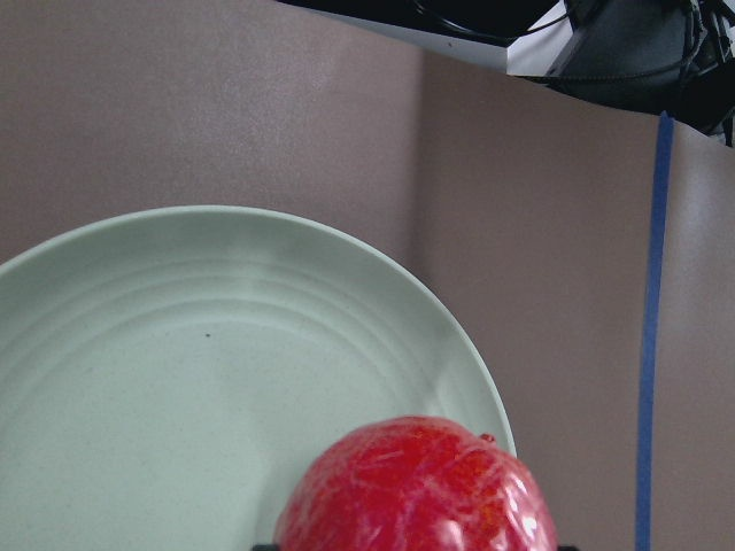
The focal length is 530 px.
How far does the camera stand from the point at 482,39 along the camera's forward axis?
1.240 feet

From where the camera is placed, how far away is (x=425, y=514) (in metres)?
0.14

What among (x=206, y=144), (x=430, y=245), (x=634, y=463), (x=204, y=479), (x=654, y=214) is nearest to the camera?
(x=204, y=479)

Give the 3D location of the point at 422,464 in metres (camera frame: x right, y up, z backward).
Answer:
(0.015, -0.054, -0.150)

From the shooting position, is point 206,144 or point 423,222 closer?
point 206,144

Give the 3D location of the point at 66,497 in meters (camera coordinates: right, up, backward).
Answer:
(-0.104, -0.077, -0.182)

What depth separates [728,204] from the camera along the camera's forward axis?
1.063 feet

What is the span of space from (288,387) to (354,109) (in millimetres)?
128

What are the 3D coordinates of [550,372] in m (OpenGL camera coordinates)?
(0.091, -0.049, -0.264)

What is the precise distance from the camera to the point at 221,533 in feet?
0.65

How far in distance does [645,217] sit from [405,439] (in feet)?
0.71

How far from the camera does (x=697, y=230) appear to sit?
31.2 centimetres

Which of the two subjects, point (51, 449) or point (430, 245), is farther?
point (430, 245)

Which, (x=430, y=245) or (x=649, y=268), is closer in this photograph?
(x=430, y=245)

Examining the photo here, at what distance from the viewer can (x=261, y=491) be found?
0.20 meters

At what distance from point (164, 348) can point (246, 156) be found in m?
0.09

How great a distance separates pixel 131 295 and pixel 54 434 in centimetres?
5.4

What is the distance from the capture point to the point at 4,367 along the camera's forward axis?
17.4cm

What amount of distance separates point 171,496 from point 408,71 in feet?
0.69

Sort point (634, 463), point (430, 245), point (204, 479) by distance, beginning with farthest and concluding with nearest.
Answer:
point (634, 463) > point (430, 245) > point (204, 479)

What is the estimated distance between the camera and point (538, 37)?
0.41m

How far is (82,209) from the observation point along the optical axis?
20.0 cm

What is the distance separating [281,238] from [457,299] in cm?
9.3
